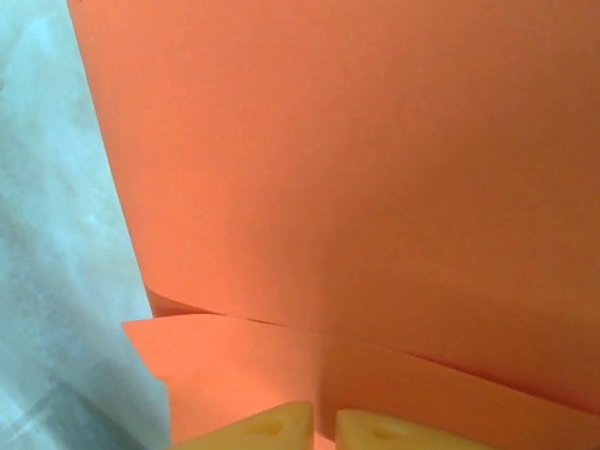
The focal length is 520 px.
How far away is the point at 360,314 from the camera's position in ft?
0.249

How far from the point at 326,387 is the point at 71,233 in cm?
7.9

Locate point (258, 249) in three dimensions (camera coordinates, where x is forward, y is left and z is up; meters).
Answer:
(0.085, 0.007, -0.004)

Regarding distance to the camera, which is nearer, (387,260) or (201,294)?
(387,260)

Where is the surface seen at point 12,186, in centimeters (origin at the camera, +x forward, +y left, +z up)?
(14.3, 7.7, 1.0)

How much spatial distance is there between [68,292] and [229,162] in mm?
88

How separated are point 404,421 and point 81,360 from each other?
11.5cm

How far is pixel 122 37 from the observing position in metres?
0.086

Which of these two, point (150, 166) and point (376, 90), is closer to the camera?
point (376, 90)

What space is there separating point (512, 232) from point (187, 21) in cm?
5.4

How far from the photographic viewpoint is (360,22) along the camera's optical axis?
0.195 ft

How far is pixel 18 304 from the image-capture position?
17.7 centimetres

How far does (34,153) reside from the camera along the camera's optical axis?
0.416ft

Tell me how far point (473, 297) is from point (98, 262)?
0.094 m

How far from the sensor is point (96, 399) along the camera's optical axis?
16.4 cm

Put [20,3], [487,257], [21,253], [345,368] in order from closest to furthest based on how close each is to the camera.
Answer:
[487,257], [345,368], [20,3], [21,253]

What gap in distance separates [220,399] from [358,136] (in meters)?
0.069

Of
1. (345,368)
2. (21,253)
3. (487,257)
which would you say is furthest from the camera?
(21,253)

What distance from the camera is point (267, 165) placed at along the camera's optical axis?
7.7cm

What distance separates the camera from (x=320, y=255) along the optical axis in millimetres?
77

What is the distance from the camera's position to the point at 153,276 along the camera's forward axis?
0.110 meters

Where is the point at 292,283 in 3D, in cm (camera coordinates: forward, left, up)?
(8.3, 0.1, -0.9)
